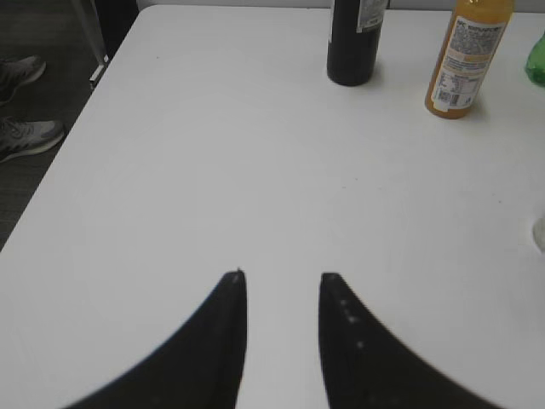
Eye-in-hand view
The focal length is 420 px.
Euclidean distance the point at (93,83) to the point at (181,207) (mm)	1193
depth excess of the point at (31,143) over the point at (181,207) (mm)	921
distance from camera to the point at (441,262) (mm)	361
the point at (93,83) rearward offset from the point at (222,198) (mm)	1003
